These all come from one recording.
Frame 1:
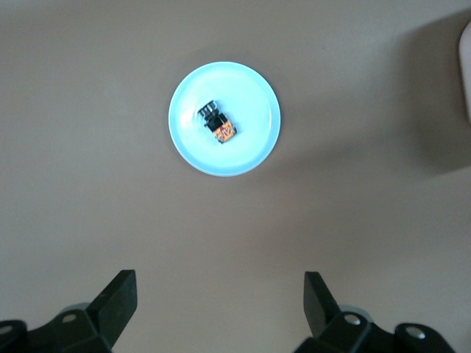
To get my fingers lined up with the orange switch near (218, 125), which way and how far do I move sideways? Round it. 2 cm left
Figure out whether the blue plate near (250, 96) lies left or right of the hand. Right
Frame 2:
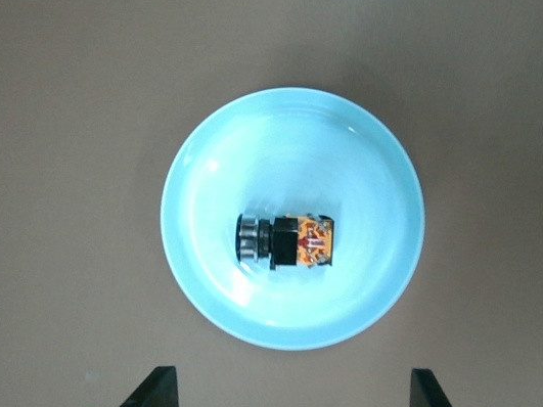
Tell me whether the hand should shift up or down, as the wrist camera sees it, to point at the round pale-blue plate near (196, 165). Up
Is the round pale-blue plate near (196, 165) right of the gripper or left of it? Left
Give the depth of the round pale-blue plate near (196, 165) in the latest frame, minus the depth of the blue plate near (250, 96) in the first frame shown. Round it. -20 cm
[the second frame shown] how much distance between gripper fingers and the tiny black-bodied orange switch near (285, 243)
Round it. Around 12 cm
